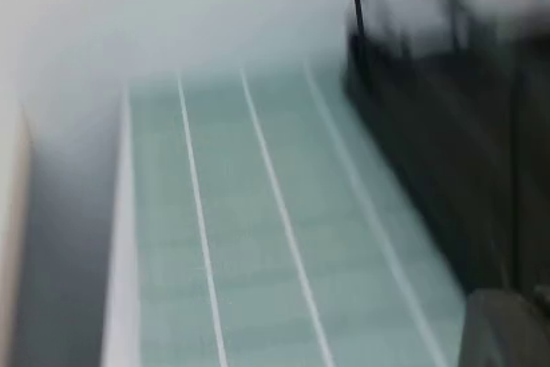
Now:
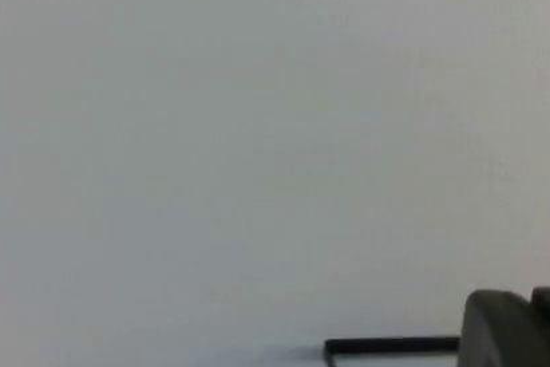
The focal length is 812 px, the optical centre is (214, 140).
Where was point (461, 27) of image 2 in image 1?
out of view
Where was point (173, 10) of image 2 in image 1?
out of view
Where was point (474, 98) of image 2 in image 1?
out of view
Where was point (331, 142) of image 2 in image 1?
out of view
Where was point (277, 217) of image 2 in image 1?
out of view
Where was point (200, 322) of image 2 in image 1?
out of view
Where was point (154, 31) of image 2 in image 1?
out of view
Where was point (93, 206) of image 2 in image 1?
out of view
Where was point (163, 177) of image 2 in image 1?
out of view
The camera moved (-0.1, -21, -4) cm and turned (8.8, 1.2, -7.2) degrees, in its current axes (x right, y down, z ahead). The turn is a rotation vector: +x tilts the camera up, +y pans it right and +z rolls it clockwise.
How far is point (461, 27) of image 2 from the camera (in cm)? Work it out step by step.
Match in image 1: out of view, so can't triangulate
Estimated depth: about 54.1 cm
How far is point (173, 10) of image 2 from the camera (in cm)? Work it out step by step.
Match in image 1: out of view, so can't triangulate
Estimated depth: about 52.9 cm
